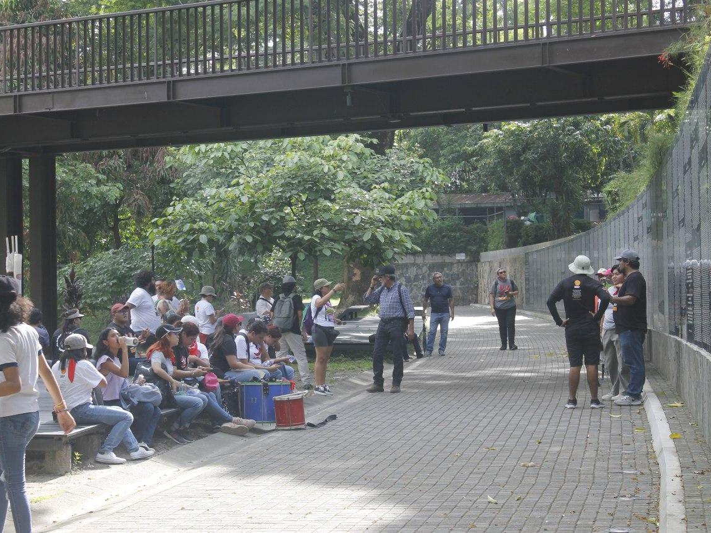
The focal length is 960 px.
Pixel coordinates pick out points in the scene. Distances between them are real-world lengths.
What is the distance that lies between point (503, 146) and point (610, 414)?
2927cm

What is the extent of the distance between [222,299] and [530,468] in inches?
877

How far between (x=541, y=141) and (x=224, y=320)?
95.6ft

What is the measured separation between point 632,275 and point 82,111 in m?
9.57

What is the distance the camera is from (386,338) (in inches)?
571

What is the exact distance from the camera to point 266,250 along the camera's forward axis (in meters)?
19.6

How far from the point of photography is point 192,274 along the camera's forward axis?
2724 cm

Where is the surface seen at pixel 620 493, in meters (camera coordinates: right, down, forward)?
(2.07, 1.77, 7.48)

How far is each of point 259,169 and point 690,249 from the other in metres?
13.8

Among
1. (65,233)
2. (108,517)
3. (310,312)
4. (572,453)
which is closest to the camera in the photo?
(108,517)

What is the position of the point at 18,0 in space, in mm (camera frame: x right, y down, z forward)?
(-10244, -8097, 29142)

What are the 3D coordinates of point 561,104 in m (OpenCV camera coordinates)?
(3.17, -2.49, 14.72)

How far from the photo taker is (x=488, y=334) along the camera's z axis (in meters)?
28.0

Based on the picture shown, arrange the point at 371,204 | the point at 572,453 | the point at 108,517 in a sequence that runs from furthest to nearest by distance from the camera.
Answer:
the point at 371,204
the point at 572,453
the point at 108,517

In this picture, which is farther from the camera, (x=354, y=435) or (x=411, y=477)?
(x=354, y=435)

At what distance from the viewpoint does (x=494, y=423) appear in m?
11.3

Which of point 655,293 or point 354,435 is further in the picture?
point 655,293

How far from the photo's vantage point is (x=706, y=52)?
8729mm

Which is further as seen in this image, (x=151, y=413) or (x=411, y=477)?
(x=151, y=413)

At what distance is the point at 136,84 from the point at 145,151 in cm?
1563

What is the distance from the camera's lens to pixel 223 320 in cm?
1205

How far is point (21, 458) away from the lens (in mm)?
5863

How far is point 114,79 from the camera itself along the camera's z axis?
15.1 metres
